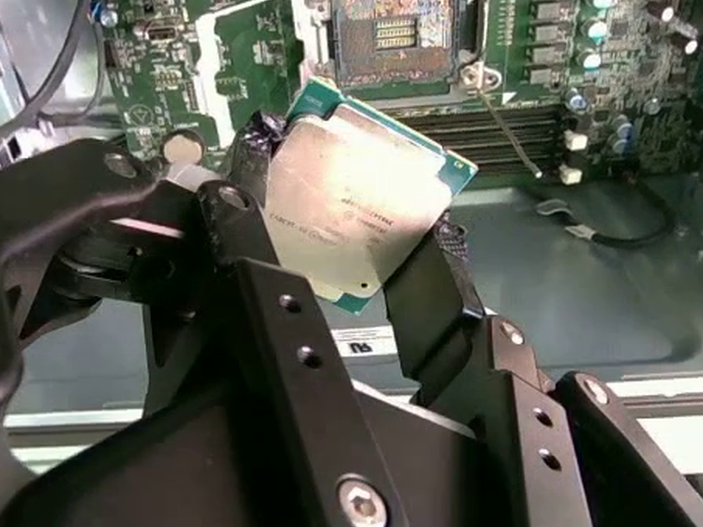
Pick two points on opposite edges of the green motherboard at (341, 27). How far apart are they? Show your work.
Real size ~ 27.8 cm
Edges: (107, 27), (697, 27)
Size in pixels = 697 - 107 = 590 px
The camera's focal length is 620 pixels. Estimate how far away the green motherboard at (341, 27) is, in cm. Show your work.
Distance = focal length * real size / size in pixels = 620 * 27.8 / 590 = 29.2 cm
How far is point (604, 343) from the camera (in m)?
0.248
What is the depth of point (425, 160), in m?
0.141
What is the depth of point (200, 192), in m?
0.116
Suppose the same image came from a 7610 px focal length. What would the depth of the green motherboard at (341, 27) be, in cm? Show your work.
Distance = focal length * real size / size in pixels = 7610 * 27.8 / 590 = 358.6 cm
